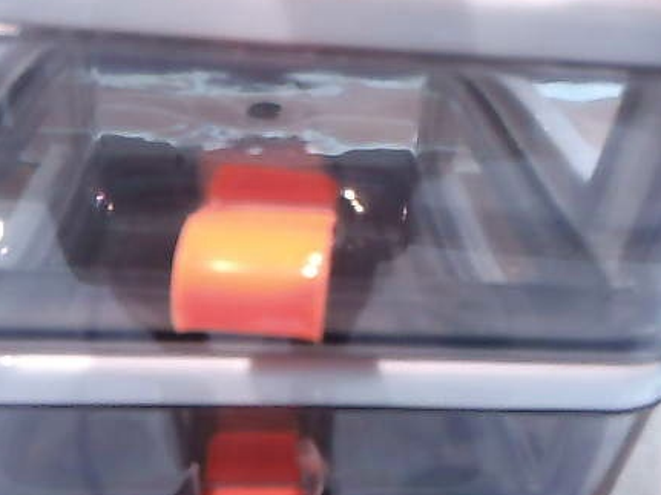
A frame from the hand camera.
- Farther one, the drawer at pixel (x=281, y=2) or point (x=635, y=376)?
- point (x=635, y=376)
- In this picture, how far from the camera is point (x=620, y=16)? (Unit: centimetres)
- 7.1cm
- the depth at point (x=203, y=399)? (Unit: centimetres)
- 9.9cm
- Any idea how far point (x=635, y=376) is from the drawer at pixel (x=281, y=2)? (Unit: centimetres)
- 7.8cm
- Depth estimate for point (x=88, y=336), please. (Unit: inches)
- 3.6in
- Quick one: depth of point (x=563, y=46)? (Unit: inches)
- 2.9in
